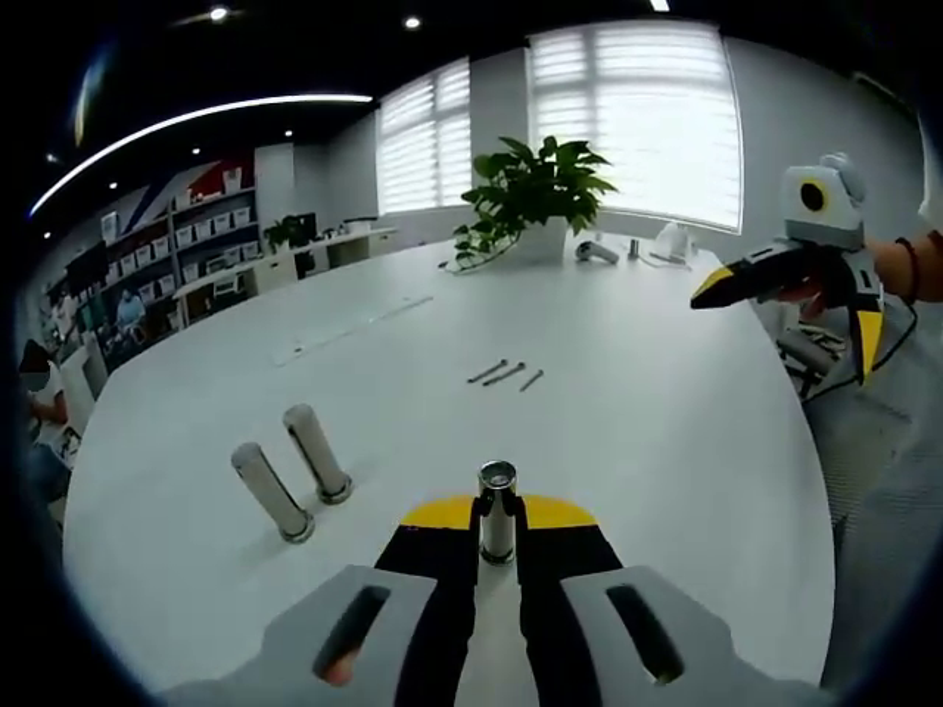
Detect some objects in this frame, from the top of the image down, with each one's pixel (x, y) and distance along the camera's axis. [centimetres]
window blind: [423, 153]; 300.8 cm
green potted plant: [528, 201]; 71.1 cm
green potted plant: [286, 233]; 248.5 cm

